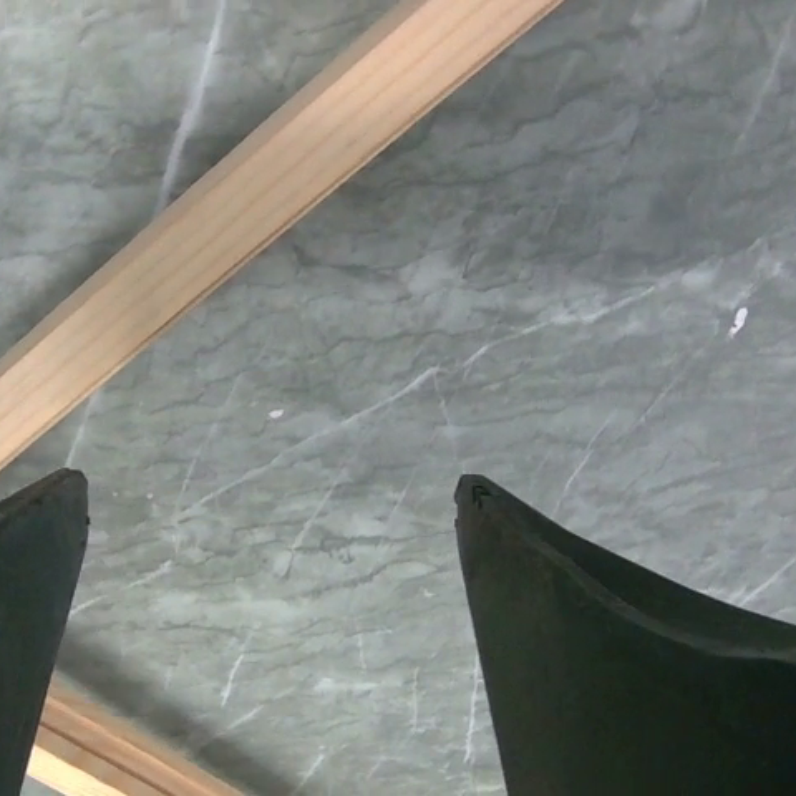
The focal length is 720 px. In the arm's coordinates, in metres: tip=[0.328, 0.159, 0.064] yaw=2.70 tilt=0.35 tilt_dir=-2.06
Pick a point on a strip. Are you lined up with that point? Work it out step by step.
Strip: pixel (431, 42)
Where the gripper would land: (274, 362)
Gap right in the picture ≈ 0.034 m
Gap up in the picture ≈ 0.080 m
Picture right, in the arm's axes = (cos(yaw), sin(yaw)) = (cos(2.70), sin(2.70)) = (-0.904, 0.427)
Picture up, in the arm's axes = (-sin(yaw), cos(yaw)) = (-0.427, -0.904)
Move = gap right * picture right + gap up * picture up = 0.034 * (-0.904, 0.427) + 0.080 * (-0.427, -0.904) = (-0.065, -0.058) m
Target = tip + move = (0.328, 0.159) + (-0.065, -0.058) = (0.263, 0.101) m
Length of the move = sqrt((-0.065)^2 + (-0.058)^2) = 0.087 m
Lined up (within 0.02 m)? 0.087 >= 0.02, so no
